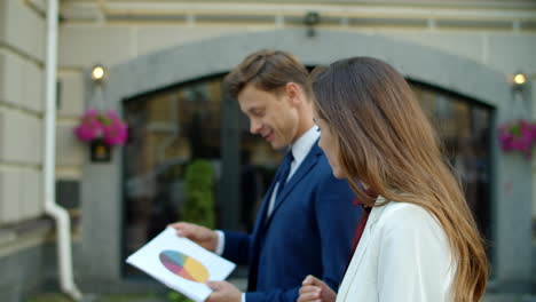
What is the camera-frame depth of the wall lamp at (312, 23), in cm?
555.5
